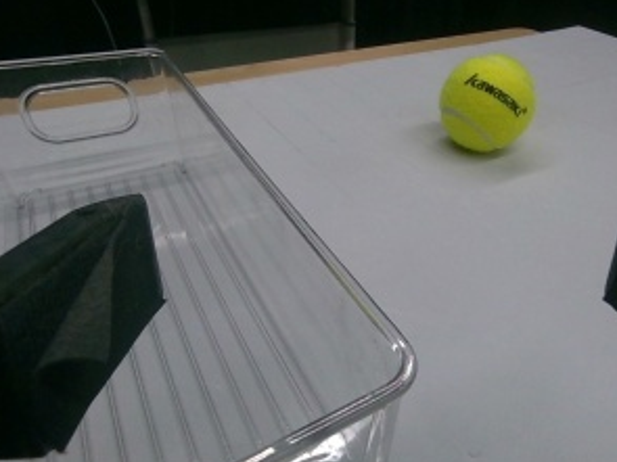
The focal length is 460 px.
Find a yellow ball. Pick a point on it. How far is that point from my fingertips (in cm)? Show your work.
Where the fingertips would meet: pixel (382, 218), depth ≈ 10.8 cm
Yellow ball: pixel (486, 99), depth ≈ 29.7 cm
Forward = object depth − fingertip depth = 29.7 − 10.8 = 18.9 cm
Right of the fingertips ≈ 7.7 cm
Down from the fingertips ≈ -8.7 cm
Distance = √(forward² + right² + down²) = √(18.9² + 7.7² + (-8.7)²) = 22.2 cm
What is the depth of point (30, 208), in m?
0.26
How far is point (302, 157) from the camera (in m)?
0.32
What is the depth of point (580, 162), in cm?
33.4
